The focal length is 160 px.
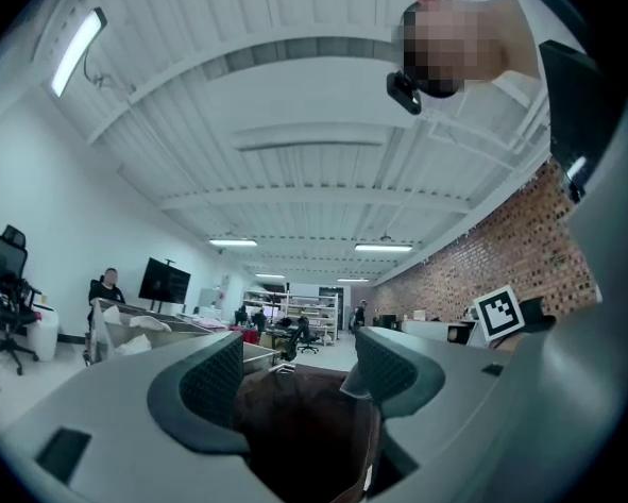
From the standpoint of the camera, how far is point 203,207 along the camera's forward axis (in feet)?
8.98

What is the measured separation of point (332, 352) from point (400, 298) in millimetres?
2657

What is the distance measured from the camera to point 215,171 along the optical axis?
1.96 meters

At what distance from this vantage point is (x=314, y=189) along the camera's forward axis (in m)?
2.24

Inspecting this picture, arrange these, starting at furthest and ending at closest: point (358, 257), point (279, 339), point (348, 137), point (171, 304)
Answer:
1. point (358, 257)
2. point (171, 304)
3. point (279, 339)
4. point (348, 137)

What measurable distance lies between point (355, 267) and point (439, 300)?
8.144ft

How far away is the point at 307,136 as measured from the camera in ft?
4.04

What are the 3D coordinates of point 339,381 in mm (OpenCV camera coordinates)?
(76, 365, 379)

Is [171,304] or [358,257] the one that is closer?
[171,304]

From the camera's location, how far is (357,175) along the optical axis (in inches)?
81.41

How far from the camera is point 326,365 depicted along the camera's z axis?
3.44 meters

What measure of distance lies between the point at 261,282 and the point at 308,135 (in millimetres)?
5073

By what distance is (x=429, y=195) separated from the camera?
222.9 cm

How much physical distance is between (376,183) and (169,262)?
4.11 metres

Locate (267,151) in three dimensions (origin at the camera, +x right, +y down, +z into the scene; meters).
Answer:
(-0.555, -1.217, 1.709)

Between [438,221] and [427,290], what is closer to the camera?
[438,221]

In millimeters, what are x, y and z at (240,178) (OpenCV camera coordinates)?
(-1078, -1095, 2117)

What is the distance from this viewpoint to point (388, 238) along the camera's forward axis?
2.94m

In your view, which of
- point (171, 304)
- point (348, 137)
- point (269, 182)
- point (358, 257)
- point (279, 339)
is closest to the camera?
point (348, 137)

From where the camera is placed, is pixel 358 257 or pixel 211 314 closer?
pixel 211 314

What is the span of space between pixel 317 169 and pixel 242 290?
4842mm

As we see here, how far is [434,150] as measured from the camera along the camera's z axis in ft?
4.98

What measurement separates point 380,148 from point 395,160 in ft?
0.92
